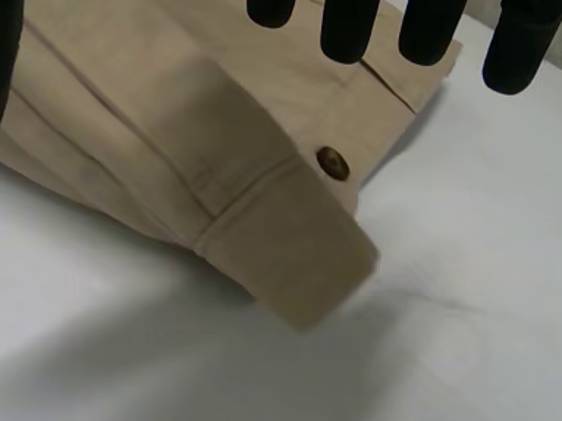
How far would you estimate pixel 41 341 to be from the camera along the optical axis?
175 mm

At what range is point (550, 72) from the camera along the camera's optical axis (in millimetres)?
610

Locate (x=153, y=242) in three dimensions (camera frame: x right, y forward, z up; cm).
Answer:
(-4.8, 21.7, -1.2)

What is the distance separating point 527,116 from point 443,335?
0.294m

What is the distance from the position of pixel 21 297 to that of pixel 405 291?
14.9 centimetres

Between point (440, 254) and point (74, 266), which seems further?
point (440, 254)

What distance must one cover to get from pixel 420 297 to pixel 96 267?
131 mm

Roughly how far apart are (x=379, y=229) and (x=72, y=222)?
0.136m

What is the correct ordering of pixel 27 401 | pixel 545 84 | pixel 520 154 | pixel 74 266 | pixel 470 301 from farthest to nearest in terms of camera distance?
pixel 545 84 > pixel 520 154 > pixel 470 301 > pixel 74 266 > pixel 27 401

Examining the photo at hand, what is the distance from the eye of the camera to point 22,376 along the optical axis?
166 mm

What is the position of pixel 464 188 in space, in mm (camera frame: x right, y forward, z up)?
(103, 329, 12)

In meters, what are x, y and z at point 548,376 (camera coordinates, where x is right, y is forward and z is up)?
(0.107, 0.233, -0.066)

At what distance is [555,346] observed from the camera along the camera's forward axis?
24.8 cm

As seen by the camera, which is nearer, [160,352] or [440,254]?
[160,352]

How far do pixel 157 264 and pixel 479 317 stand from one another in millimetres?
136

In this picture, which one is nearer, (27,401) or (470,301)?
(27,401)

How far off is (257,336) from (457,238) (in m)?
0.131

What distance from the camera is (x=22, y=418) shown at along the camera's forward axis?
0.516 feet

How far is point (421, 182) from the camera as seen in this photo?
0.317 meters

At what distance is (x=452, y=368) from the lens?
21.8 centimetres

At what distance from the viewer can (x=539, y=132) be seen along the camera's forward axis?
1.449 ft

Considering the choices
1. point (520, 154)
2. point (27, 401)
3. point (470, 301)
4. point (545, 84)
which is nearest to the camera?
point (27, 401)

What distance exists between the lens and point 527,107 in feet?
1.578
